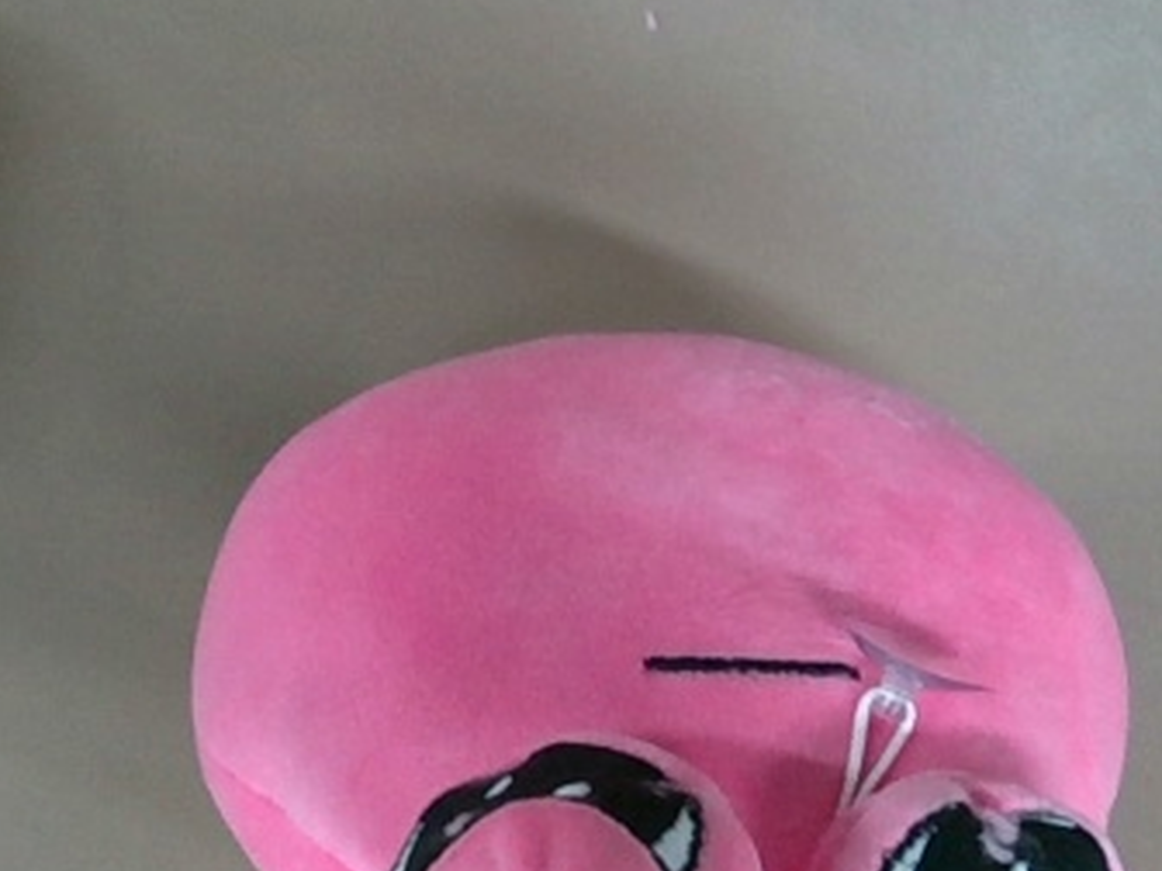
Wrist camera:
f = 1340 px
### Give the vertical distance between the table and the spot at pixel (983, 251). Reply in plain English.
Its height is 0 cm.

